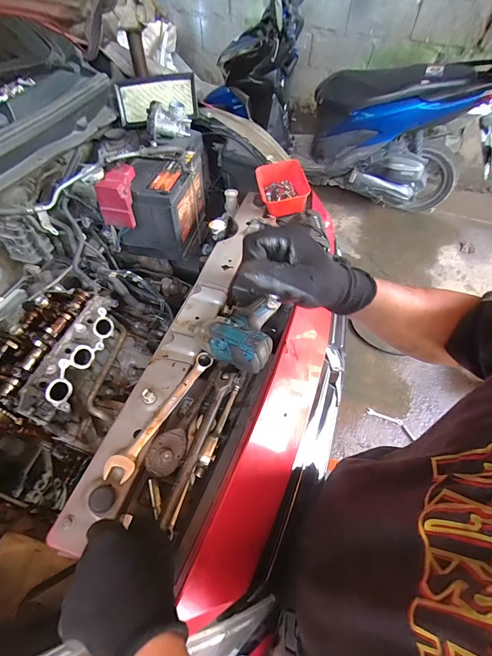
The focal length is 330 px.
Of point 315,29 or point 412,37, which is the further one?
point 315,29

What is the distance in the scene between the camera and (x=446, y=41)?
1643mm

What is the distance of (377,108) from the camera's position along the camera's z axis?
1623mm

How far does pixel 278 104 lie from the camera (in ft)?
6.553

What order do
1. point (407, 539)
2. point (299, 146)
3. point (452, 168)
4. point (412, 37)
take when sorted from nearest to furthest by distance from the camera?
point (407, 539) < point (412, 37) < point (452, 168) < point (299, 146)

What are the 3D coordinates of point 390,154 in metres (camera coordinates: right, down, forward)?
(0.803, -0.966, 1.809)

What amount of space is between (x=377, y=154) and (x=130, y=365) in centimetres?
178.2

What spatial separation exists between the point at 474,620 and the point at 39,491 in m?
1.120

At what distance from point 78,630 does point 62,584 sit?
230 mm

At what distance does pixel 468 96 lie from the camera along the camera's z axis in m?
1.388

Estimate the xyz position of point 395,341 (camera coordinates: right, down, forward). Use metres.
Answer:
(0.180, 0.016, 0.391)

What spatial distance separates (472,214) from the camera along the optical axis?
214.5 centimetres

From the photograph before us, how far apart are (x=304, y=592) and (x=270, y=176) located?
87.9cm

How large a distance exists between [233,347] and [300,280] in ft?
0.744

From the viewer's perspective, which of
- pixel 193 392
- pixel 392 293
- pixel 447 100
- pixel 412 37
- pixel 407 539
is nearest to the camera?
pixel 407 539

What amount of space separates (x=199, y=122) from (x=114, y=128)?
279mm

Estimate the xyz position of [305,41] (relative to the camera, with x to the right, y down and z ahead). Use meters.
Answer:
(0.382, -1.831, 2.078)

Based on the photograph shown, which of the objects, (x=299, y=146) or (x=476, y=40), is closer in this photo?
(x=476, y=40)

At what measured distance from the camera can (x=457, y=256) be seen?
1.932 m

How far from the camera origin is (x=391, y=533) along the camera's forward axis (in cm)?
24.4

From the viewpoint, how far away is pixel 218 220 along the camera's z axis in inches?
31.25

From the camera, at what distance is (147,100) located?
0.986 metres

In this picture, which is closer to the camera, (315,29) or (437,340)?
(437,340)
